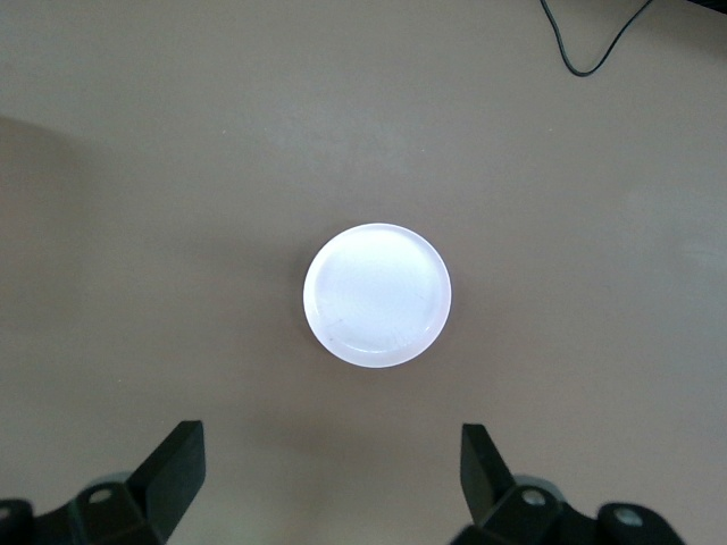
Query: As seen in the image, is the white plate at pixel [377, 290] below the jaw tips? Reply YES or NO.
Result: NO.
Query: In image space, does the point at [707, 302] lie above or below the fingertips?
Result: In the frame, the point at [707, 302] is above the fingertips.
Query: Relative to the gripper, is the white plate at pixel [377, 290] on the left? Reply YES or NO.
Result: NO.
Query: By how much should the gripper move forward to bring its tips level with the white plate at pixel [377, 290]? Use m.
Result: Close to 0.404 m.
